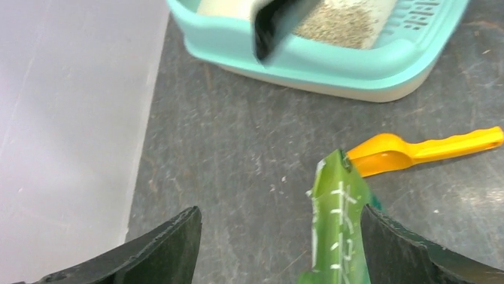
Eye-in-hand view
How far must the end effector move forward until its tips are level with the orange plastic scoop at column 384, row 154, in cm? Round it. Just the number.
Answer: 21
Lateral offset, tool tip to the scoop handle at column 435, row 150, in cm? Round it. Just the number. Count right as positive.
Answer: 20
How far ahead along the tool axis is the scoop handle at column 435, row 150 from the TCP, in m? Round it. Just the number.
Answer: 0.21
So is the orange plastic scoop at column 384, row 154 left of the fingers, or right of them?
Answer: right
